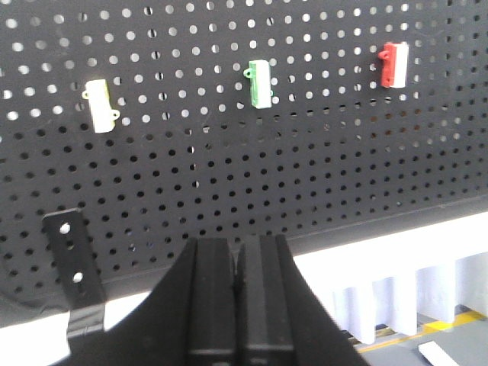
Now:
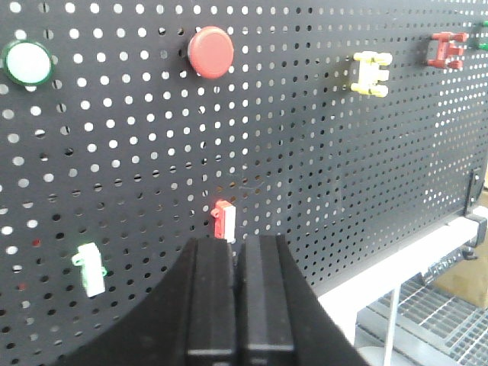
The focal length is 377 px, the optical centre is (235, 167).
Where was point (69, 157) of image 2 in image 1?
out of view
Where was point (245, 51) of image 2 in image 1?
out of view
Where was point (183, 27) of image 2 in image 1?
out of view
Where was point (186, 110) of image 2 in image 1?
out of view
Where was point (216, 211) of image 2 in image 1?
[385, 52]
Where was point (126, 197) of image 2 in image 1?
[294, 17]
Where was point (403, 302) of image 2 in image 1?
out of view
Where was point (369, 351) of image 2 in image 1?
out of view
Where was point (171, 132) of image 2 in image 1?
out of view
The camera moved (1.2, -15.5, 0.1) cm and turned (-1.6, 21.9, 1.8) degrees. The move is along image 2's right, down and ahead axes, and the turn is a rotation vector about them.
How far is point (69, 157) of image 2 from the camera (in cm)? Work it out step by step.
Match in image 1: out of view, so can't triangulate
Estimated depth ≈ 26.9 cm
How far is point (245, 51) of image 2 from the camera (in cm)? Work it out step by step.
Match in image 1: out of view, so can't triangulate
Estimated depth ≈ 33.3 cm
